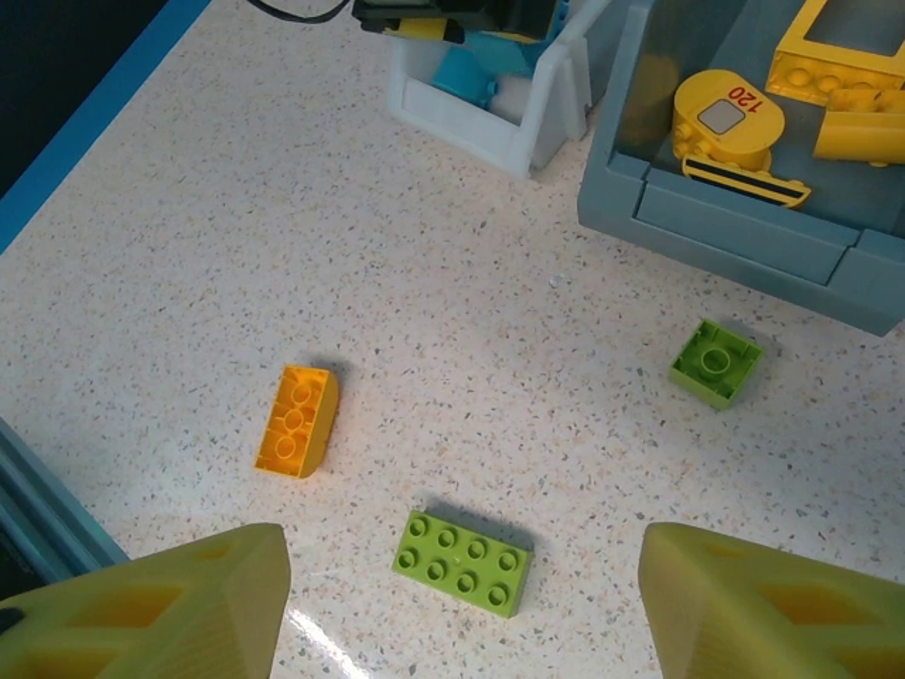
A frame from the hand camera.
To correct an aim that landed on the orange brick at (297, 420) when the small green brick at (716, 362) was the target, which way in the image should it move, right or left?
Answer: Right.
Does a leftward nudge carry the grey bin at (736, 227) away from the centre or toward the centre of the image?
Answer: Toward the centre.
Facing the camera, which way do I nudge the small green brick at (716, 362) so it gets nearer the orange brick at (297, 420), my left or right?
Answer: Right.
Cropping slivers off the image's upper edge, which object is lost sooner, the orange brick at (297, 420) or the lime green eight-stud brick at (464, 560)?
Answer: The orange brick.
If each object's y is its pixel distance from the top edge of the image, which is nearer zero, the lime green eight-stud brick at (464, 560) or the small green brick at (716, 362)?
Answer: The small green brick.
